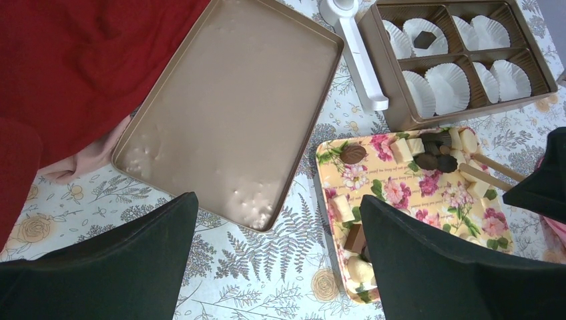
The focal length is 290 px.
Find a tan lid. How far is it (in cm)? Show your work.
Location: (234, 100)
Edge pixels: (163, 71), (309, 135)
Size in pixels = √((309 - 163)² + (135 - 71)²) = 159 px
True size ≈ 20.8 cm
Depth = focal length × true size / size in pixels = 290 × 20.8 / 159 = 37.9 cm
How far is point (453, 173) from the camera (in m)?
0.453
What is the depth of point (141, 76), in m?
0.349
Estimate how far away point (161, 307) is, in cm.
10.5
